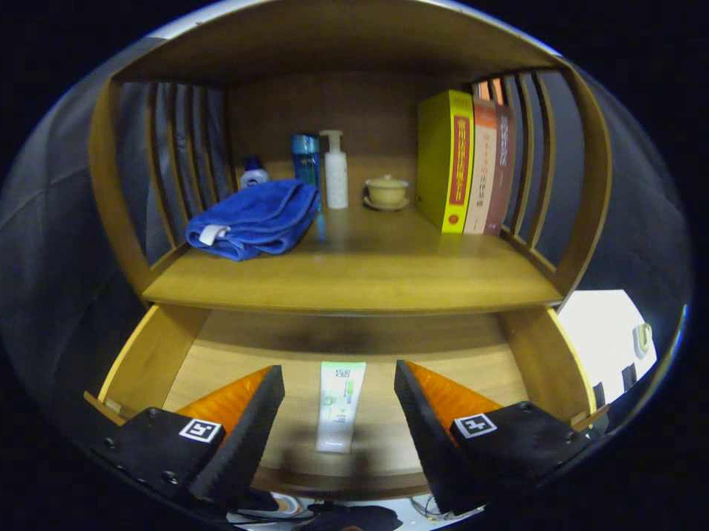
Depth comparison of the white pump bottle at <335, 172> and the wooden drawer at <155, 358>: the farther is the white pump bottle.
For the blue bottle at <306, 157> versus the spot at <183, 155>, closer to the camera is the spot at <183, 155>.
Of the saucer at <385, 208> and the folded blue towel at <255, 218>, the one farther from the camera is the saucer.
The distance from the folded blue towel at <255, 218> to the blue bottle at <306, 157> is 0.20 m.
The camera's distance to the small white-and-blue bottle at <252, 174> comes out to 0.44 m.
